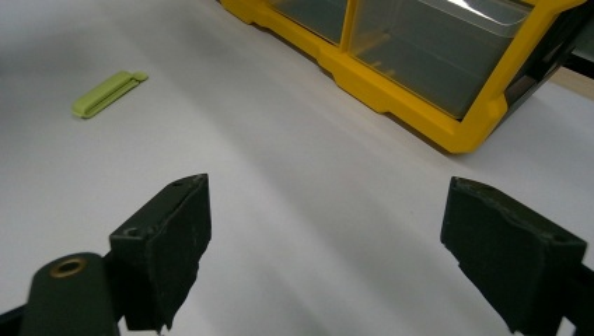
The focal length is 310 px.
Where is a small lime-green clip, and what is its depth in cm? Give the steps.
Pixel: (125, 80)
Edges: (101, 82), (114, 101)
Size in pixels = √((114 − 101)² + (101 − 82)²) = 23 px
True size ≈ 1.7 cm
Depth = focal length × true size ÷ size in pixels = 310 × 1.7 ÷ 23 = 22.9 cm
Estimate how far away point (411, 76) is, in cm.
23.3
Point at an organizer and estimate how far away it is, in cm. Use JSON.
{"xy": [441, 60], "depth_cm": 20.7}
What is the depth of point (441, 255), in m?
0.179
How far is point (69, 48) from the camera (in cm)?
30.0
